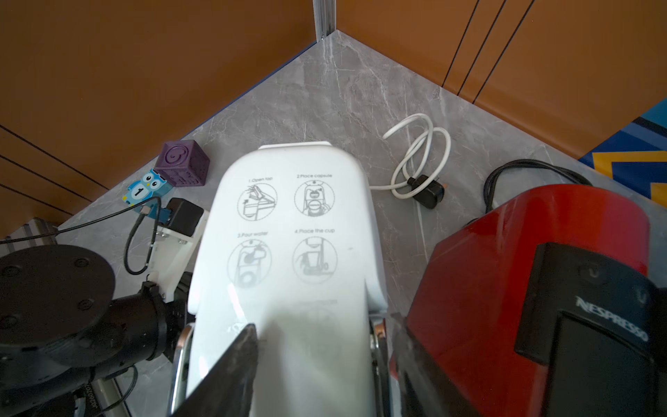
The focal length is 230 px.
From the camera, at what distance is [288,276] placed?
11.0cm

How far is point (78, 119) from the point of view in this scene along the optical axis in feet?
1.260

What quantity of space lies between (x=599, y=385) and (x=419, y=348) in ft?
0.418

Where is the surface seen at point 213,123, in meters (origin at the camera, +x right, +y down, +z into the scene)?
(-0.235, -0.157, 0.490)

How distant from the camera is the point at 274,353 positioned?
0.319 ft

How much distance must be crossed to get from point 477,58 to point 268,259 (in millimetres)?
536

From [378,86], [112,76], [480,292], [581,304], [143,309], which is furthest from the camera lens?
[378,86]

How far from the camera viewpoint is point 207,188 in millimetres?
421

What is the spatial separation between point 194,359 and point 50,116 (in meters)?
0.485

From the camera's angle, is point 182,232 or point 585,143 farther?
point 585,143

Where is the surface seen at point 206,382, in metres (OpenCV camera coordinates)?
(-0.032, 0.044, 0.061)

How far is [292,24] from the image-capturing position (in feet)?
1.854

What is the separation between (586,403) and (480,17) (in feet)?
1.639

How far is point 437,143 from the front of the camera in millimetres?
435

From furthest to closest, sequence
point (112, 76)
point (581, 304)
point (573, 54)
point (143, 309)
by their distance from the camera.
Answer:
1. point (112, 76)
2. point (573, 54)
3. point (143, 309)
4. point (581, 304)

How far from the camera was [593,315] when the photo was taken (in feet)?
0.424

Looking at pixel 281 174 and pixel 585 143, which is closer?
pixel 281 174

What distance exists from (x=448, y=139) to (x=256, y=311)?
1.196 feet

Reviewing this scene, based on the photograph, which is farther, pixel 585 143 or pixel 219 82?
pixel 219 82

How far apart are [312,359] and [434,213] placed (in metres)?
0.335

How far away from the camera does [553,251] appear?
15.1 centimetres

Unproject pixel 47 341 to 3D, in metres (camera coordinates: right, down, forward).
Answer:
(-0.148, 0.068, 0.124)

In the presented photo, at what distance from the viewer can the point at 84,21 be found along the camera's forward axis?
331mm
